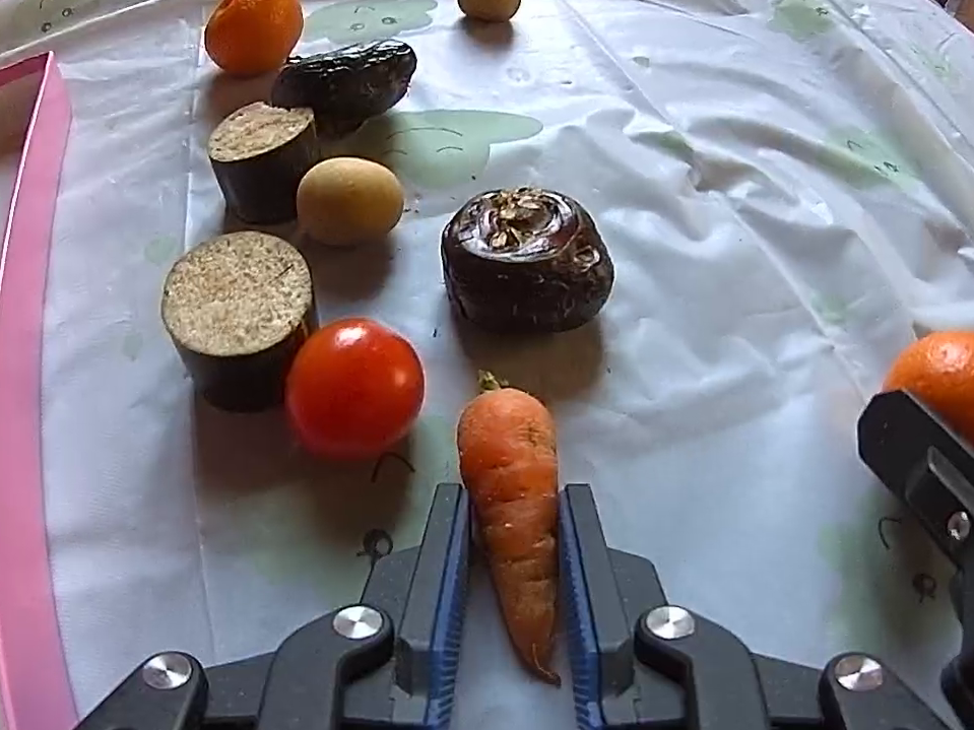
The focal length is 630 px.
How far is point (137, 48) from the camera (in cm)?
22.8
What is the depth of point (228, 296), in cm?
12.6
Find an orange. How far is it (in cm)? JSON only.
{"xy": [957, 373], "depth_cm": 11.2}
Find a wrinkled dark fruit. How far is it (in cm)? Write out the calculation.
Pixel: (527, 263)
Edge pixels: (442, 267), (608, 254)
Apparent span = √((608 − 442)² + (267 − 254)²) = 167 px
Actual span ≈ 4.0 cm
Depth = focal length × actual span / apparent span = 630 × 4.0 / 167 = 15.1 cm
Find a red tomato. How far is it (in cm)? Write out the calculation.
Pixel: (352, 396)
Edge pixels: (285, 388), (424, 388)
Apparent span = 424 − 285 = 139 px
Actual span ≈ 2.8 cm
Depth = focal length × actual span / apparent span = 630 × 2.8 / 139 = 12.7 cm
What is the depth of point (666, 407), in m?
0.147
